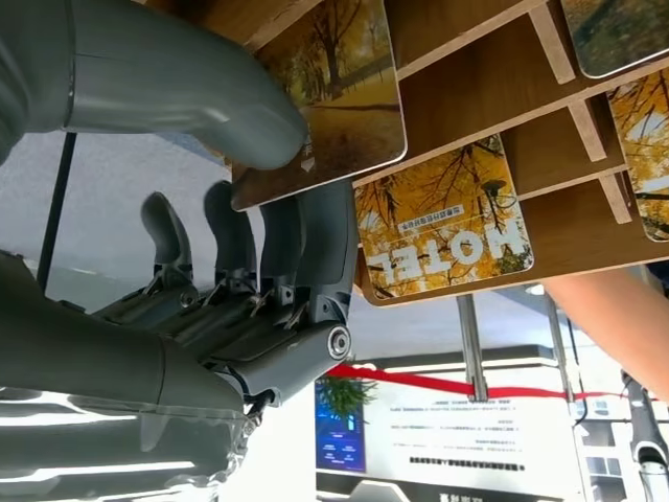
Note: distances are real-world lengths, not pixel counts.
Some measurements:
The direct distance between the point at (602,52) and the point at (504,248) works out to 2.1 inches.
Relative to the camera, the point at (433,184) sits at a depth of 5.1 inches.
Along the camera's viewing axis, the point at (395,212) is 5.4 inches out.
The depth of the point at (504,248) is 4.7 inches.
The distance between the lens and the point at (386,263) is 5.5 inches.
